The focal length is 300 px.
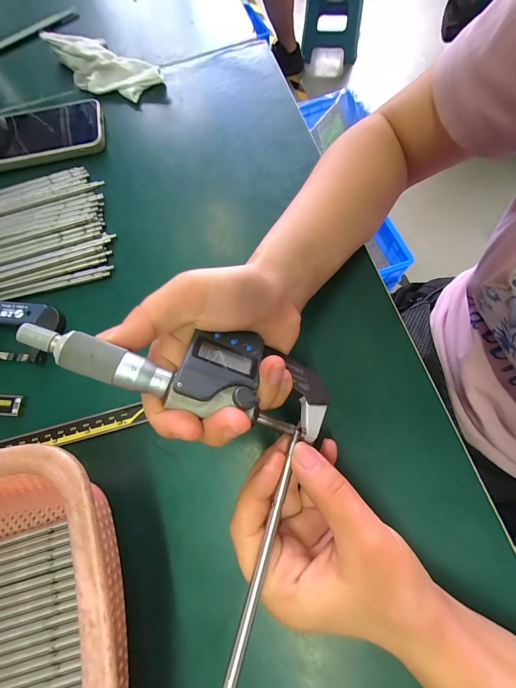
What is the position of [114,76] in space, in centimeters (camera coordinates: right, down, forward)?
(-16.2, -30.2, 33.7)

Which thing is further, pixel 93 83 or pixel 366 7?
pixel 366 7

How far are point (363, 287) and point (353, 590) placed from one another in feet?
0.668

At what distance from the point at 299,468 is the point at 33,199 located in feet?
1.152

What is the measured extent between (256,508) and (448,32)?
5.342 ft

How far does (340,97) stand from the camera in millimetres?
912

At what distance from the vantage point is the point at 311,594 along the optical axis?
136 millimetres

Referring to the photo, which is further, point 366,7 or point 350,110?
point 366,7

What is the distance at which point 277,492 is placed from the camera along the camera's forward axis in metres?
0.152

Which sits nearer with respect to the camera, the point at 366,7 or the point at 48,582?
the point at 48,582

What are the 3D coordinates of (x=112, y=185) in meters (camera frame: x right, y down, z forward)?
(-0.152, -0.165, 0.311)

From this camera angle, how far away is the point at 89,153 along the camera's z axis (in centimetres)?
31.7

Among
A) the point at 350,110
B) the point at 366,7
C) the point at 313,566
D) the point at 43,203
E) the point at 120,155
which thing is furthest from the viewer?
the point at 366,7

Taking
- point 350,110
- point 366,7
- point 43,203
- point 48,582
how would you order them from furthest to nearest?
1. point 366,7
2. point 350,110
3. point 43,203
4. point 48,582

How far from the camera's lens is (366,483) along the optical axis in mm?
215

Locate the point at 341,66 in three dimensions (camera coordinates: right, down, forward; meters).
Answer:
(0.436, -1.451, 1.555)

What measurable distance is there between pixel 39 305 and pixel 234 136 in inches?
10.27

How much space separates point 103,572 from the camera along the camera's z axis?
139 millimetres

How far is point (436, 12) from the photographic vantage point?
1766 mm

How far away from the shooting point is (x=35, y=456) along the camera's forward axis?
0.157 metres

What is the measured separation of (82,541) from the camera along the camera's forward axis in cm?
14.2

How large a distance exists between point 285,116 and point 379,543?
38.5 centimetres

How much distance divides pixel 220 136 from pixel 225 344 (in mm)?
281
